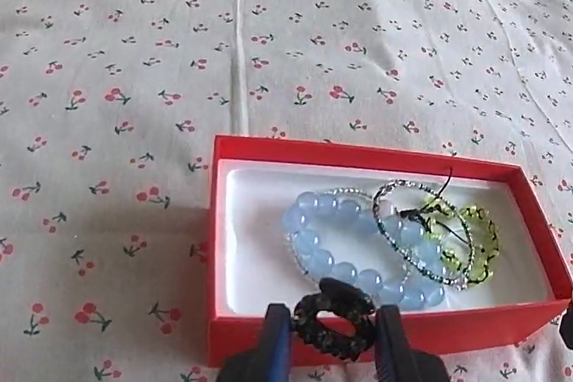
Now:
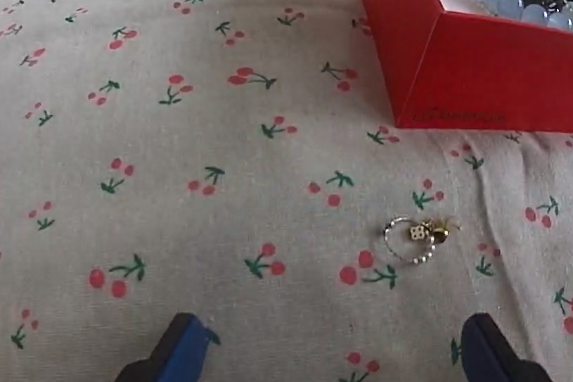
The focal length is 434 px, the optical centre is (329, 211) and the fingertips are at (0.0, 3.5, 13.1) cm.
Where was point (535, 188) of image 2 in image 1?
out of view
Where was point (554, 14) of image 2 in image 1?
[366, 268]
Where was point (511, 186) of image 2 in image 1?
out of view
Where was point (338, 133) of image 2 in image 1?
[155, 375]
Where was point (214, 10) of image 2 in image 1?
[73, 234]
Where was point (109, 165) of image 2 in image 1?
out of view
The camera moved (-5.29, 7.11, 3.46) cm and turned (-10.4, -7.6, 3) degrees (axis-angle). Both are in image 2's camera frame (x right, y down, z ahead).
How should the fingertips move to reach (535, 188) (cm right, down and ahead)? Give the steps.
Same point in image 1: out of view, so can't triangulate
Estimated depth ≈ 15.9 cm
Right of the camera ≈ 8.2 cm
Down from the camera ≈ -0.9 cm
From the fingertips = (right, down, depth) - fingertips = (8.2, -0.9, 15.9) - (0.0, 3.5, 13.1) = (8.2, -4.4, 2.8) cm
Between the fingers? no
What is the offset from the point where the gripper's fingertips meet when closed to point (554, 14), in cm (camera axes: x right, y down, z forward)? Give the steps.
Same point in image 1: (366, 268)
Lens distortion: too large to triangulate
Estimated depth ≈ 15.0 cm
Right of the camera ≈ 9.4 cm
Down from the camera ≈ -8.2 cm
From the fingertips = (right, down, depth) - fingertips = (9.4, -8.2, 15.0) - (0.0, 3.5, 13.1) = (9.4, -11.7, 1.9) cm
Between the fingers? no
